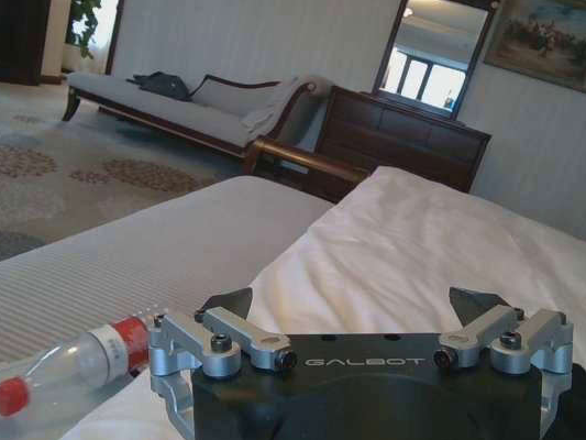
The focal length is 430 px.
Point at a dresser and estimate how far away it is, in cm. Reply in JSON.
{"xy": [368, 131], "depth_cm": 301.9}
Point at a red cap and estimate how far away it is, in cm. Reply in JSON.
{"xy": [10, 394], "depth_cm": 40.4}
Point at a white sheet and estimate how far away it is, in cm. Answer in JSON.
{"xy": [374, 267], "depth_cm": 61.0}
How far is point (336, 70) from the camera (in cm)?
341.9
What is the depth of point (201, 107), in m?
3.28
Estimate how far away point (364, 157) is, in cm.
305.8
